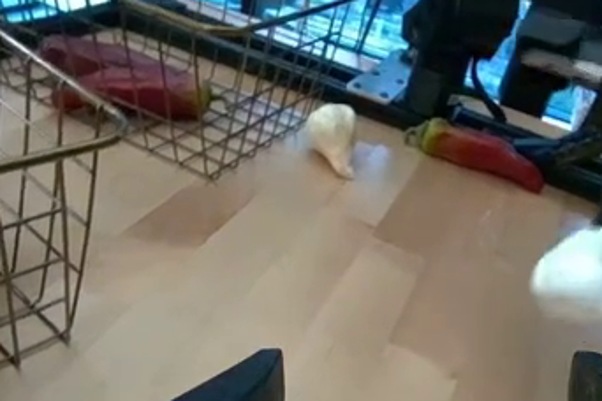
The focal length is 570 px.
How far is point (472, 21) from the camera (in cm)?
51.5
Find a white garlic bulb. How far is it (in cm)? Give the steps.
Location: (331, 123)
Opposite edges: (330, 104), (330, 164)
Span in pixels = 164 - 104 = 60 px
True span ~ 5.3 cm
Distance from the camera = focal length * true span / span in pixels = 570 * 5.3 / 60 = 50.4 cm
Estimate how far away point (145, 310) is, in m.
0.334
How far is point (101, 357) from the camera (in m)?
0.301
